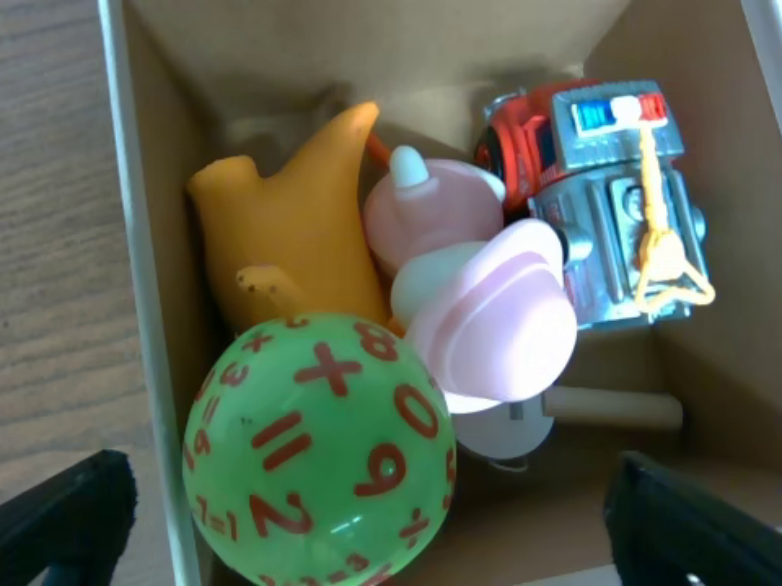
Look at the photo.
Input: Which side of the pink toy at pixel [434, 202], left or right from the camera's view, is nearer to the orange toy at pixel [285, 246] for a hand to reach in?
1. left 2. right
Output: 1
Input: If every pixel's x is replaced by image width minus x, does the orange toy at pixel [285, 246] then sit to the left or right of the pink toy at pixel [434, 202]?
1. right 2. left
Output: 1
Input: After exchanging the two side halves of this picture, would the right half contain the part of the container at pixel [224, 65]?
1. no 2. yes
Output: 2
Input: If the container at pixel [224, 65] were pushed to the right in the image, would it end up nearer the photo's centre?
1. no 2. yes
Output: 2
